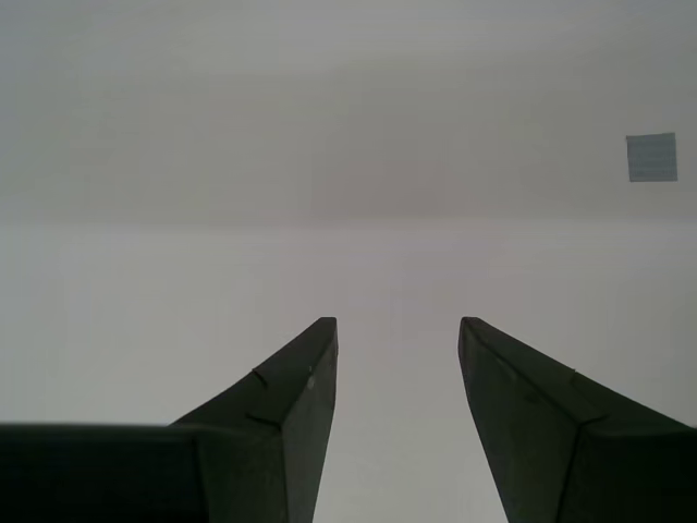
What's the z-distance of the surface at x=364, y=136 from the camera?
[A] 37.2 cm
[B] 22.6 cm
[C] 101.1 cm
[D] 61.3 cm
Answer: B
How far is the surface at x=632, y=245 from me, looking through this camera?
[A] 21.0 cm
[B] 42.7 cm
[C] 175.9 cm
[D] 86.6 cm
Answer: A
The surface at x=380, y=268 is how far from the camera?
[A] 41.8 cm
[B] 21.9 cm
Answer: B
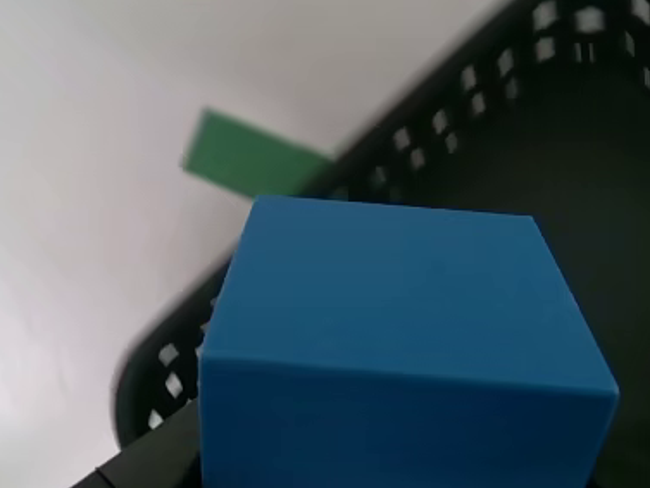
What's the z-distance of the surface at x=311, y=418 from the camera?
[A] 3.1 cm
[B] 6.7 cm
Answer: B
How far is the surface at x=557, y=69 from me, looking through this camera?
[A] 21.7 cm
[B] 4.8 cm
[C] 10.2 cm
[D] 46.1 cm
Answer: A
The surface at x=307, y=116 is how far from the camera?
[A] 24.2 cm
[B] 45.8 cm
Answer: A
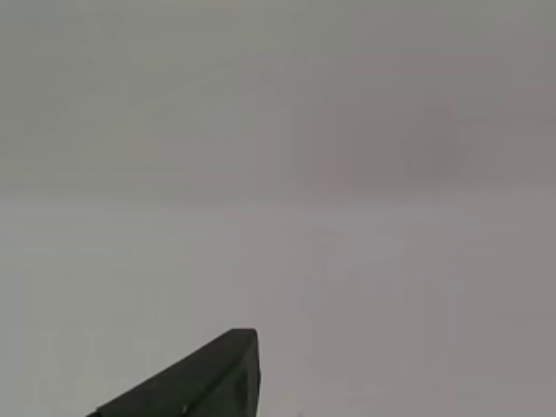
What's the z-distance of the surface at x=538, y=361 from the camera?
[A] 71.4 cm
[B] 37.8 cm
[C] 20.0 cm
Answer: C
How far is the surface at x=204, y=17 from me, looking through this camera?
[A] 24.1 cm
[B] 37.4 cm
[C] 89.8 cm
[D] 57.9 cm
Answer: A
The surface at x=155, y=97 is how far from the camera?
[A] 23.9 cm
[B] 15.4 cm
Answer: A
